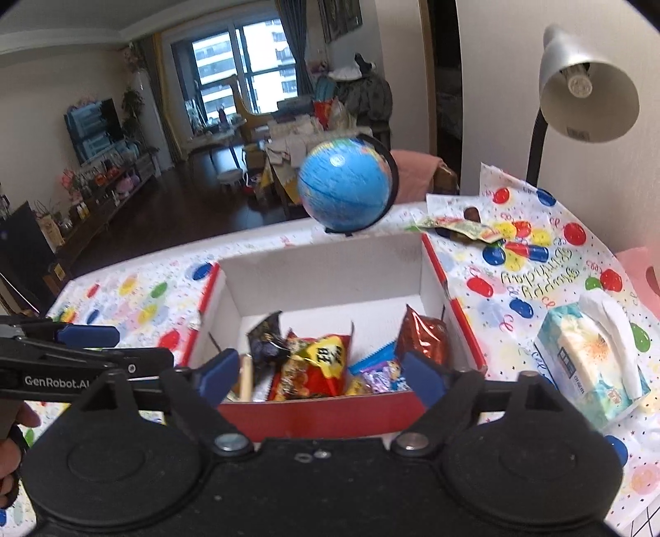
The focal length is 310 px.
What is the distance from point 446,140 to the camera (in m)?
3.075

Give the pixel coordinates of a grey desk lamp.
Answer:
(586,87)

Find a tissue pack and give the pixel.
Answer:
[590, 368]

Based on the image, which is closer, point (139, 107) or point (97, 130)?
point (97, 130)

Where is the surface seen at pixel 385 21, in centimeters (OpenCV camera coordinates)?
(39.2, -165.5, 140.7)

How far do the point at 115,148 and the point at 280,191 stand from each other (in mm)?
3014

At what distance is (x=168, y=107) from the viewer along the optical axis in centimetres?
377.7

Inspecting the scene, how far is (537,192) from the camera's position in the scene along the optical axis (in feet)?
1.493

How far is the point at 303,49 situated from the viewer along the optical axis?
3.623 m

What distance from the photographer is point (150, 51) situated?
10.270 ft

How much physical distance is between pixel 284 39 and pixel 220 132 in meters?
2.011

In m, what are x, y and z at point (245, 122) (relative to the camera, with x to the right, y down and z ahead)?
(-1.059, -2.143, 3.656)

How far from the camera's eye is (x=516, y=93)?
0.621 metres

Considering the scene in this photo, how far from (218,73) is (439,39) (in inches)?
135.87

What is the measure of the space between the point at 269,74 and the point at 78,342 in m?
5.001

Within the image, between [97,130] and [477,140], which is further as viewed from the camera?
[97,130]

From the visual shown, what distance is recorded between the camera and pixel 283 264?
0.406 meters

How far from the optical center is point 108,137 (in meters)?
3.027

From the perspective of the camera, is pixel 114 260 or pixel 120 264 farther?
pixel 114 260
